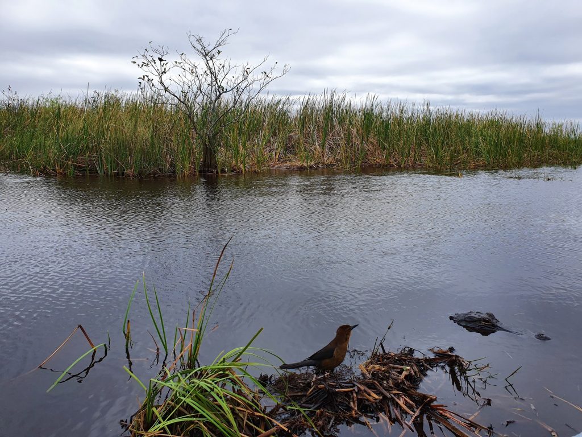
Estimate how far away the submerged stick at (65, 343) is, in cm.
225.8
